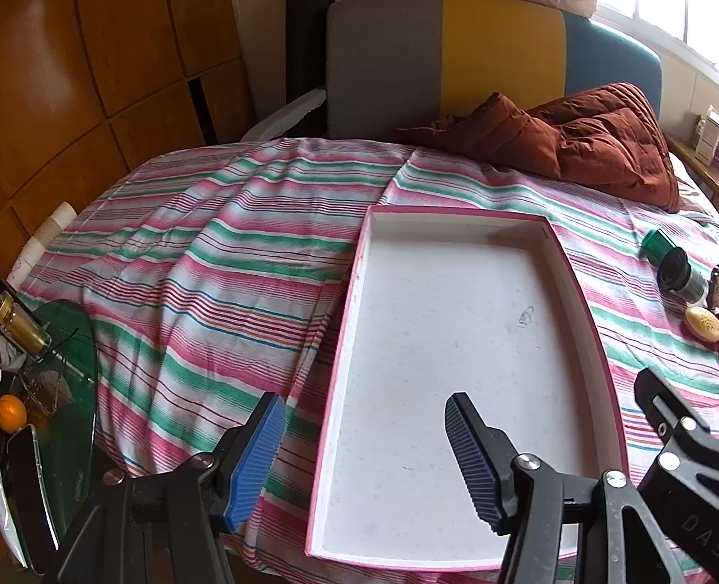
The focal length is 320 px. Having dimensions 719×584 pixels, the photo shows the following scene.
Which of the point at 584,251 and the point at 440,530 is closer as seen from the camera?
the point at 440,530

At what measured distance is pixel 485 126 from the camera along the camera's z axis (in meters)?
0.39

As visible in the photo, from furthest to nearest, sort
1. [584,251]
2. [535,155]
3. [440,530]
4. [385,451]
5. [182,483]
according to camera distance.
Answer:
[535,155], [584,251], [385,451], [440,530], [182,483]

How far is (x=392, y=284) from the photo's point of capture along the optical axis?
27.9 cm

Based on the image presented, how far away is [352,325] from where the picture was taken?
9.54 inches

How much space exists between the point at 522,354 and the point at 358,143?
1.438ft

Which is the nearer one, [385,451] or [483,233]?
[385,451]

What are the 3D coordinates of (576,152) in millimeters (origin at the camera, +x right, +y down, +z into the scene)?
(329, -219, 377)

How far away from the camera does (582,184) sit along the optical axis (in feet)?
1.29

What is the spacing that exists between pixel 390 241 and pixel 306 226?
102 mm

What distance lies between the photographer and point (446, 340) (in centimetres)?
23.5

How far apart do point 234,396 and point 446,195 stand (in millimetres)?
322

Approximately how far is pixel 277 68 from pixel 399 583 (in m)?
1.60

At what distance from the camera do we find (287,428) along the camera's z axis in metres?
0.20

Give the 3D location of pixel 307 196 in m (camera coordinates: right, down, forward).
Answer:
(-0.068, -0.124, 0.403)

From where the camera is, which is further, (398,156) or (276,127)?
(276,127)

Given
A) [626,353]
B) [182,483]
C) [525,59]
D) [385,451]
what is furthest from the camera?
[525,59]

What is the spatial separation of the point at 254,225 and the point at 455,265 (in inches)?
9.52

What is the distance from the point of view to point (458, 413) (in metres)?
0.10

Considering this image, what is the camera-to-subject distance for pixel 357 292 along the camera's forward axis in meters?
0.26

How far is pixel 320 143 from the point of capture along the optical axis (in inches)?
20.85

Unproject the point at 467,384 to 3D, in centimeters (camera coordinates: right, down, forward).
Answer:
(7.5, 6.4, 20.9)

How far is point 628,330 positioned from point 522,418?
0.522 ft
